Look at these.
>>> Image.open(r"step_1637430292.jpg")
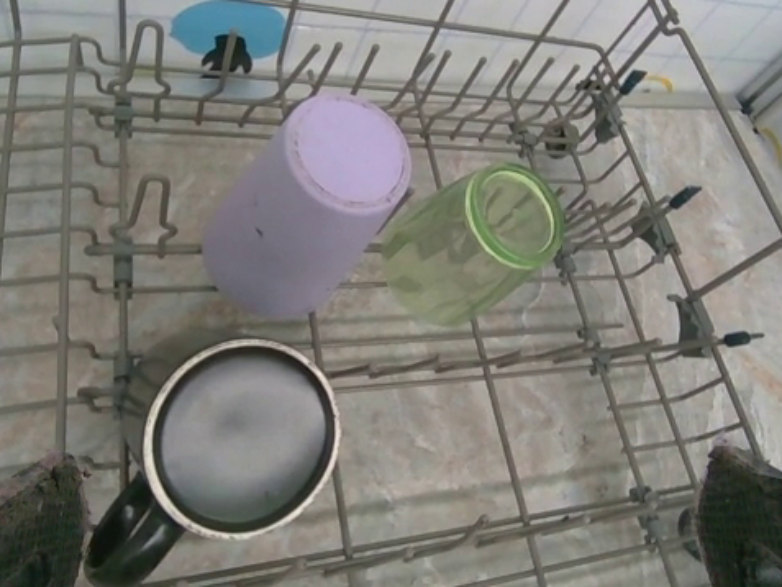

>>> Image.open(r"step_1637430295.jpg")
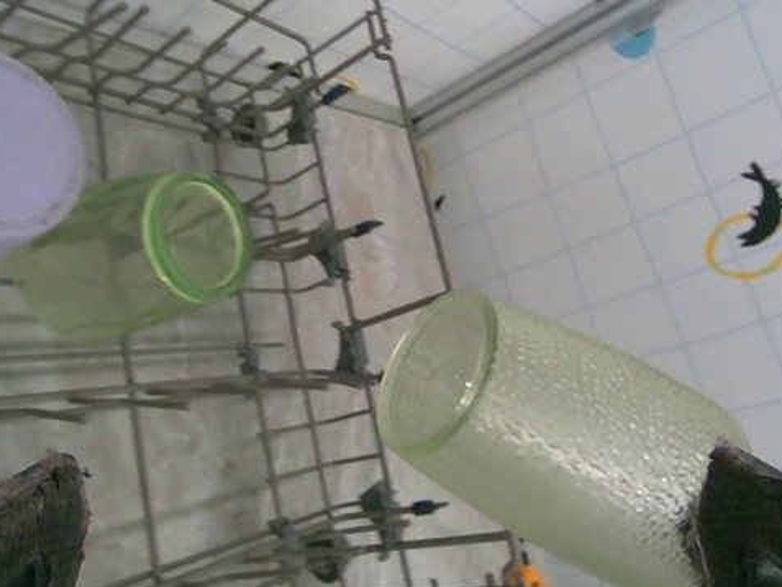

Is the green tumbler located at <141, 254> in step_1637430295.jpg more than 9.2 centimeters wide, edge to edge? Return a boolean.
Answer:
false
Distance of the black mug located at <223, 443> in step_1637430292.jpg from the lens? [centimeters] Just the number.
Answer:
25.3
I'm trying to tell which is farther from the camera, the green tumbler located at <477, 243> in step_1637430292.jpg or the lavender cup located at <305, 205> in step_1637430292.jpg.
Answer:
green tumbler
